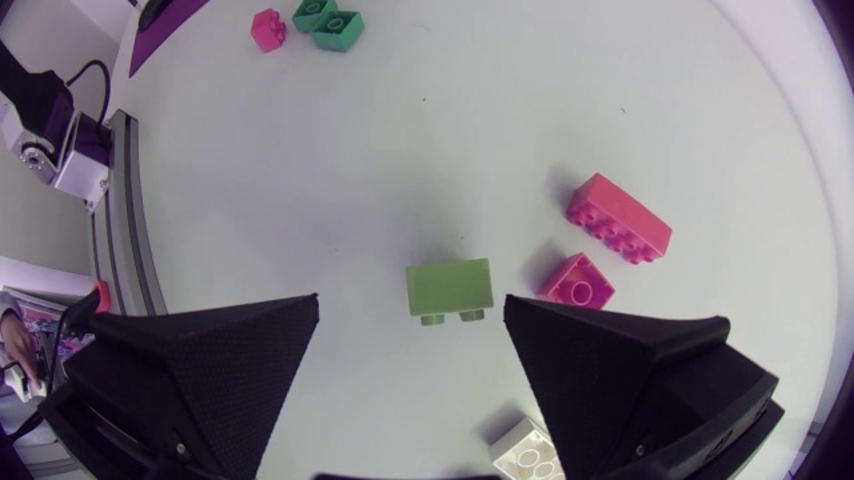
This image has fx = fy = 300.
The long red plastic Duplo brick at column 611, row 215 lands on which side, right or left, if the image is flipped side-to-side? left
If this photo were flipped left-to-right, would the lime green brick at column 449, row 287 appear to the right or left of the long red plastic Duplo brick at column 611, row 215? right
